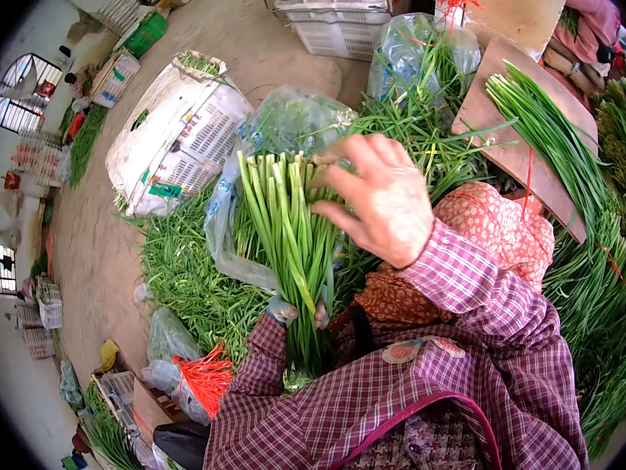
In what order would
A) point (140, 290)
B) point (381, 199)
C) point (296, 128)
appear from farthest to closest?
point (140, 290) → point (296, 128) → point (381, 199)

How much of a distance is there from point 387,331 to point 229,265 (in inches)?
19.45

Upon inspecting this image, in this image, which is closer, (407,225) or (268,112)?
(407,225)

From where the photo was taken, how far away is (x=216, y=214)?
687 millimetres

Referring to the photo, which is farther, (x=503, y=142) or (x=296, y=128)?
(x=296, y=128)

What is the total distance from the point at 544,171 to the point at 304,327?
22.16 inches

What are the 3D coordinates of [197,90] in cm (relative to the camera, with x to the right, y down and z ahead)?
(-38.8, -46.8, 61.6)

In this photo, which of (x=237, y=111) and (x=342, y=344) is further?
(x=237, y=111)

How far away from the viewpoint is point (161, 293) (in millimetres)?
991

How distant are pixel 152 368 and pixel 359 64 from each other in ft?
5.39

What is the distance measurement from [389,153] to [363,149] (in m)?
0.03

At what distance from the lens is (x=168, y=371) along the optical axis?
76.6cm

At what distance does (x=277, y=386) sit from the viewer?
14.46 inches

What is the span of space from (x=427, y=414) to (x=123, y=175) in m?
1.02

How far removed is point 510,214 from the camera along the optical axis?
339 millimetres

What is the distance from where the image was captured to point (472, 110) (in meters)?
0.35

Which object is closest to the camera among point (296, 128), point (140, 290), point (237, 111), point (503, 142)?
point (503, 142)

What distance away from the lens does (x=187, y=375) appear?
2.334 ft

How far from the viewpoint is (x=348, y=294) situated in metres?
0.66

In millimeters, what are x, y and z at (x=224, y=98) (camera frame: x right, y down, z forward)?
(-320, -477, 710)

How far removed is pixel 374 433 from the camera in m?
0.15

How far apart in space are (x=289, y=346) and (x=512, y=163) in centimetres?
54.3

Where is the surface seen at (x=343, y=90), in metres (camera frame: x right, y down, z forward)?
(0.119, -0.590, 0.846)
